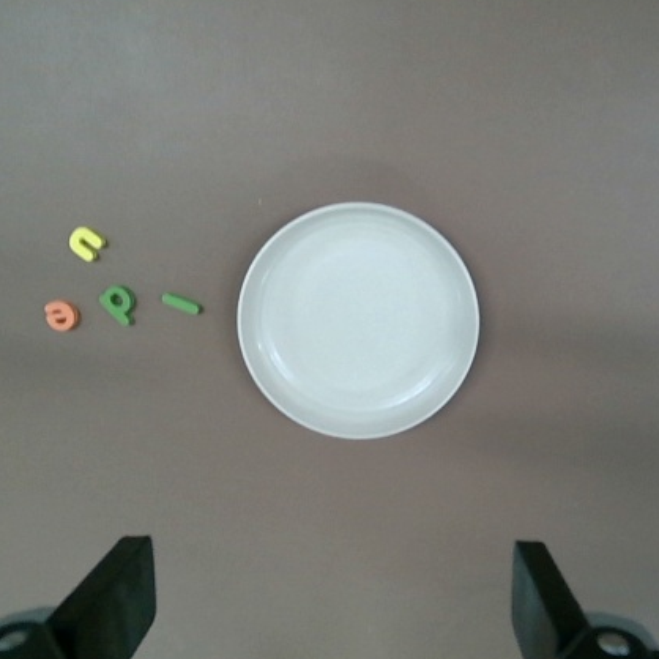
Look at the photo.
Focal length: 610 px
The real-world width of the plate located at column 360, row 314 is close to 20 cm.
